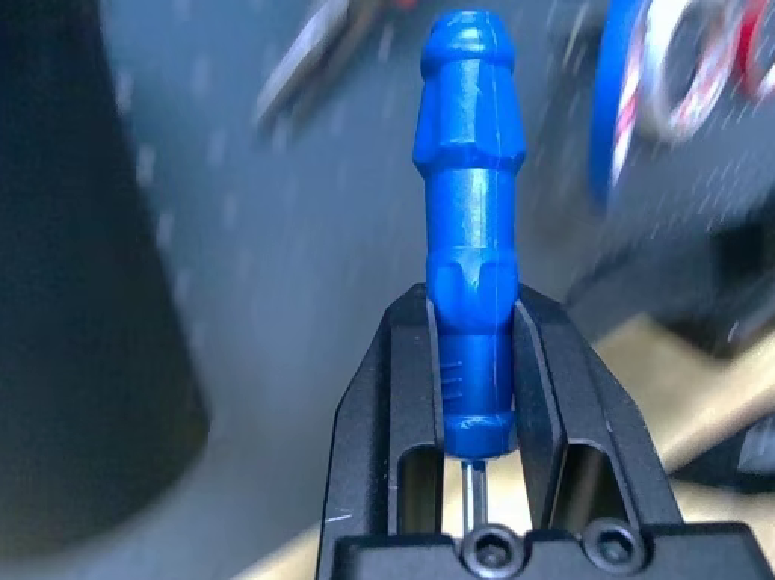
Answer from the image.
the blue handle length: 9 cm
